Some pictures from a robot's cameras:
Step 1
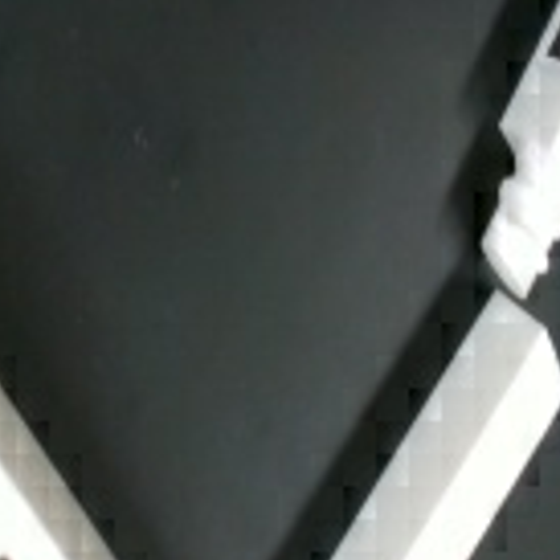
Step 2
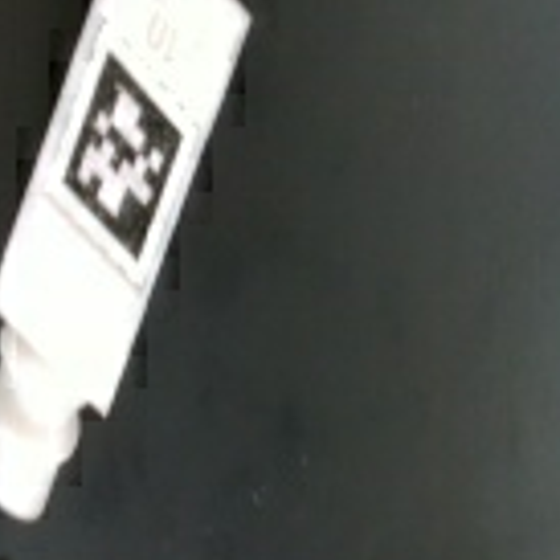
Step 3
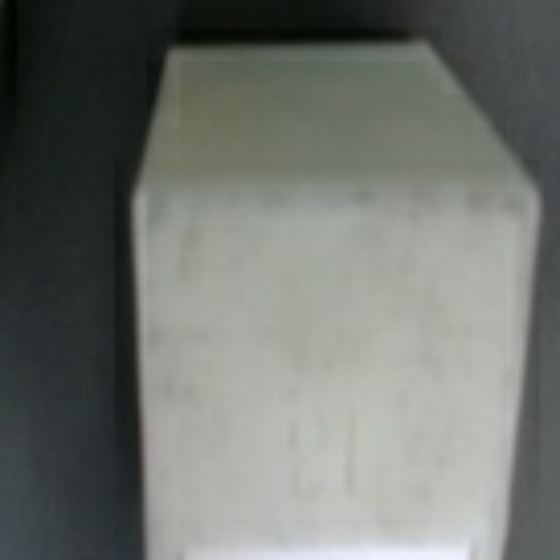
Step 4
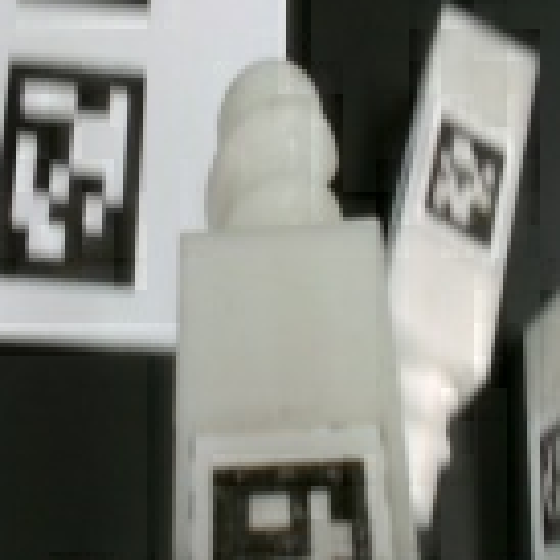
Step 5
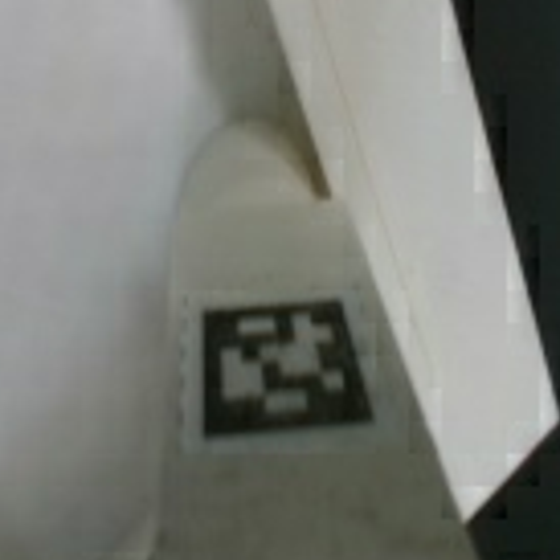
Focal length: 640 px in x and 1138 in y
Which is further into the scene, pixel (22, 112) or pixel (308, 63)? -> pixel (22, 112)
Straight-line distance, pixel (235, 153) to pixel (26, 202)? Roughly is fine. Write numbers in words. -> two inches
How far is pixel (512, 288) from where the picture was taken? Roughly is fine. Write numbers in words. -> five inches
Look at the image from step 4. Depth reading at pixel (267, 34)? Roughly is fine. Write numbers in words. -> nine inches
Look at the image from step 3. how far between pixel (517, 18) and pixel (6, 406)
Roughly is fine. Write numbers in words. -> four inches
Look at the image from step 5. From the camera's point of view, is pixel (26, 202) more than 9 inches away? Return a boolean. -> false
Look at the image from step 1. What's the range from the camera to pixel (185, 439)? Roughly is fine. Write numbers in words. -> nine inches
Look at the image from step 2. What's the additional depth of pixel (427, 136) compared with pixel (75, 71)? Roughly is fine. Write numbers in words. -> two inches
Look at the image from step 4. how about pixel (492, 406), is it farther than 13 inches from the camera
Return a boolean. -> false
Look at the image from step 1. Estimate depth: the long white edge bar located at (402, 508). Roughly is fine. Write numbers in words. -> ten inches
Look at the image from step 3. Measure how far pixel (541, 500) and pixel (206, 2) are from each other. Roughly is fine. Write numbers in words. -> three inches
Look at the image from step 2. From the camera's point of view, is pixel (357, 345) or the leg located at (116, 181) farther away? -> pixel (357, 345)
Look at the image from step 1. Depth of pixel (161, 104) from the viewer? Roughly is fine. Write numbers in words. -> nine inches
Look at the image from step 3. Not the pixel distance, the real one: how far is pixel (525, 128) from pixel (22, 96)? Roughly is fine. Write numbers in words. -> three inches
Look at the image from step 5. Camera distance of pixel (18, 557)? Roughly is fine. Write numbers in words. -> six inches
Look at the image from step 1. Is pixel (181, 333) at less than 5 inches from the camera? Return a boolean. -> false
